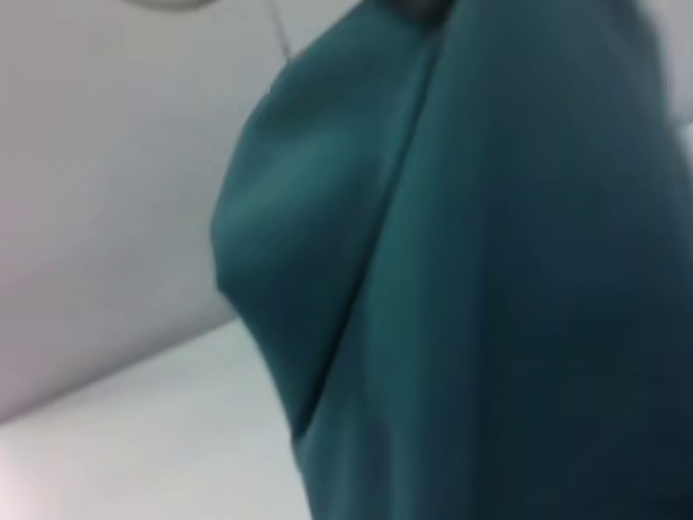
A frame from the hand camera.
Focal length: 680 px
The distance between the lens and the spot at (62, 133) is 68.5 centimetres.
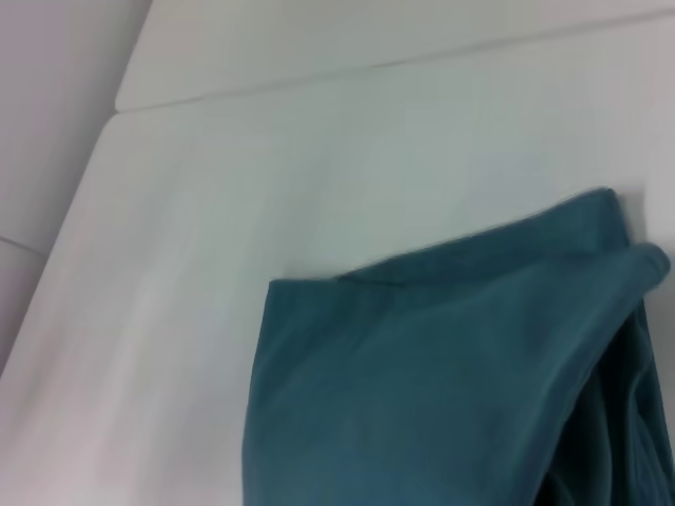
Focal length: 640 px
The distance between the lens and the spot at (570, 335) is 32.4 centimetres.
